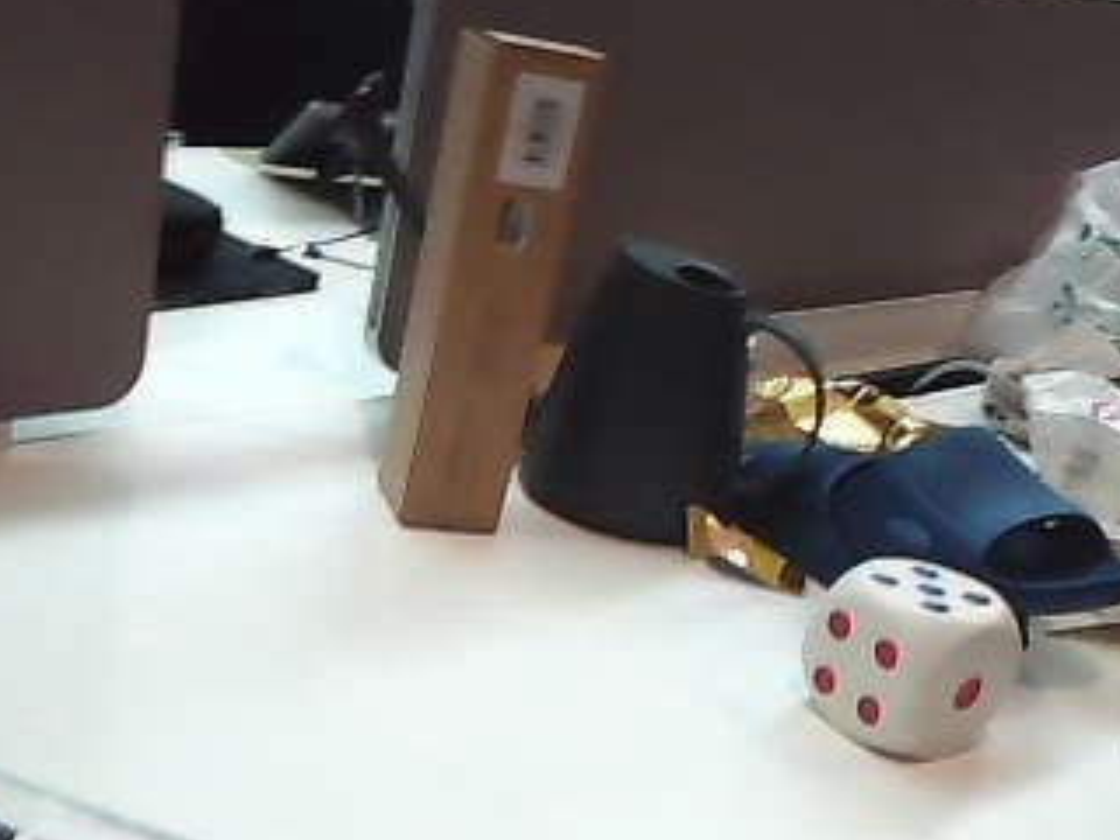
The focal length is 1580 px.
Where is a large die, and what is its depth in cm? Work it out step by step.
Position in the image: (911, 645)
Edge pixels: (810, 630), (1009, 686)
Span in pixels = sqrt((1009 - 810)^2 + (686 - 630)^2) = 207 px
Actual span: about 10.5 cm
Depth = focal length * actual span / span in pixels = 1580 * 10.5 / 207 = 80.1 cm
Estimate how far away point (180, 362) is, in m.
1.177
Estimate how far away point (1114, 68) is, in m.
1.639
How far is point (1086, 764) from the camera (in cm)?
85.9
